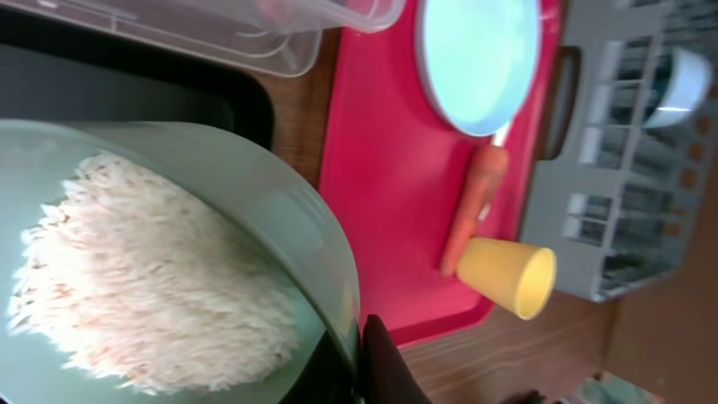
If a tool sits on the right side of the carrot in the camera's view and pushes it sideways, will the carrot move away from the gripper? no
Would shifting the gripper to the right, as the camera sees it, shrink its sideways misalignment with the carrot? yes
